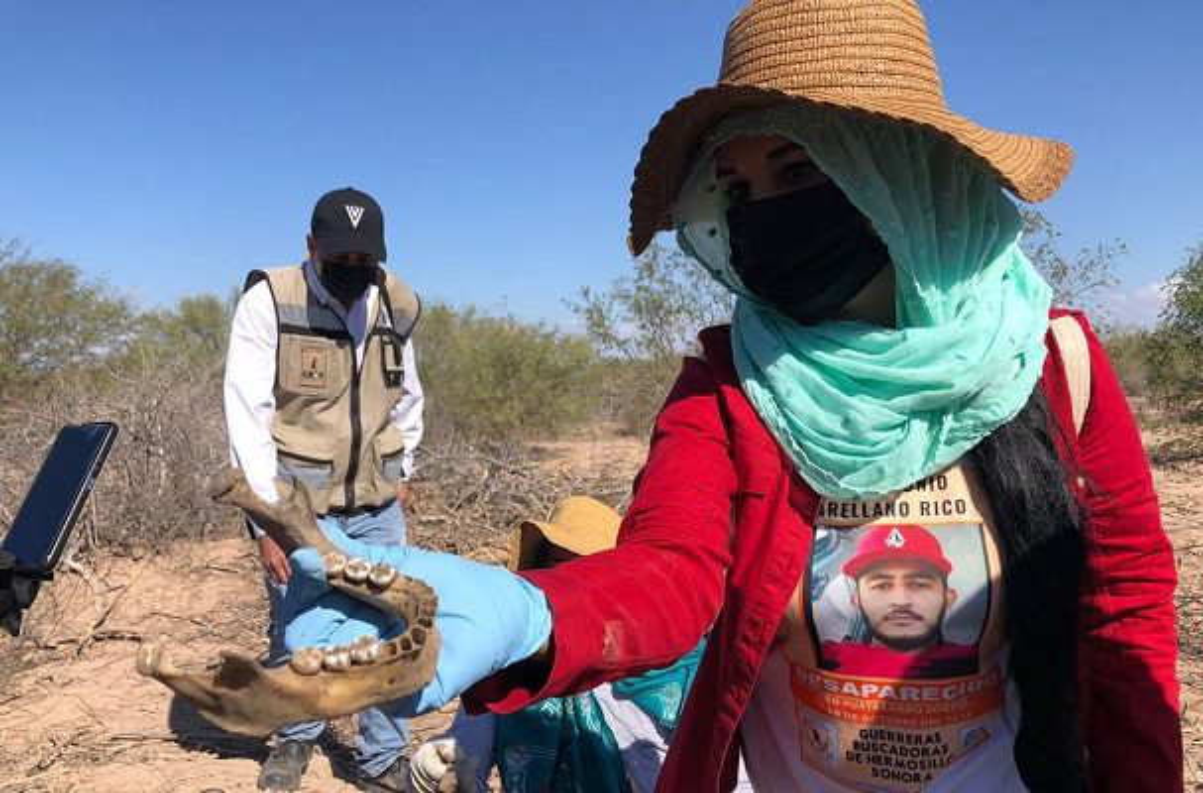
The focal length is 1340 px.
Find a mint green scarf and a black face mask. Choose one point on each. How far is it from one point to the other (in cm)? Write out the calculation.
Mint green scarf: at (942, 308), depth ≈ 129.9 cm
Black face mask: at (805, 250), depth ≈ 132.0 cm
Gap in the image plane ≈ 14.1 cm
Depth gap = 132.0 - 129.9 = 2.1 cm
Straight-line distance = √(gap in the image plane² + depth gap²) = √(14.1² + 2.1²) = 14.3 cm
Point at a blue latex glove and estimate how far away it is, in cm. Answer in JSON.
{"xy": [462, 615], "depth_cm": 95.0}
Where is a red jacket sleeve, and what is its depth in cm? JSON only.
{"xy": [645, 562], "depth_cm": 113.6}
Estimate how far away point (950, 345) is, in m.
1.27
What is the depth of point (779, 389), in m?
1.28
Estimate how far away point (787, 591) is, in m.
1.24
